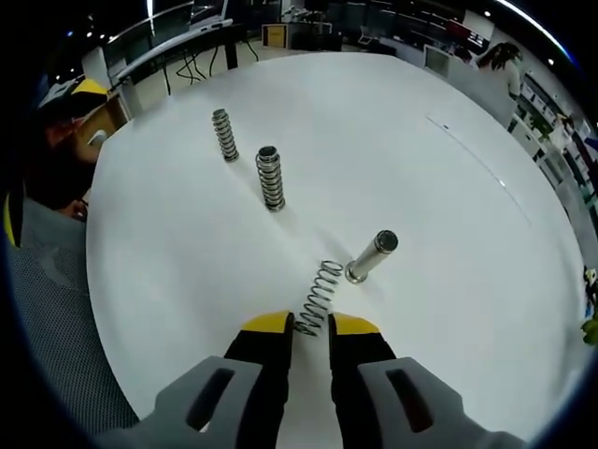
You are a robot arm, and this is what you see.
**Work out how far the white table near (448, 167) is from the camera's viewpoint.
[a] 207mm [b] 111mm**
[a]

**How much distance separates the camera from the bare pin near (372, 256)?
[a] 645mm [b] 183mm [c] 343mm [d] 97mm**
[d]

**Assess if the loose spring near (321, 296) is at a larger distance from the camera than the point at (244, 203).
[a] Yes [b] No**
[b]

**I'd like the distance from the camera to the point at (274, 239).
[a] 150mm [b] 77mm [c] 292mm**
[a]

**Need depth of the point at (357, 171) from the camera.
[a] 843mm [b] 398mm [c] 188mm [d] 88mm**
[c]

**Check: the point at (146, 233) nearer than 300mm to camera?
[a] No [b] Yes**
[b]

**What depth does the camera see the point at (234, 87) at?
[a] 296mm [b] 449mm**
[a]

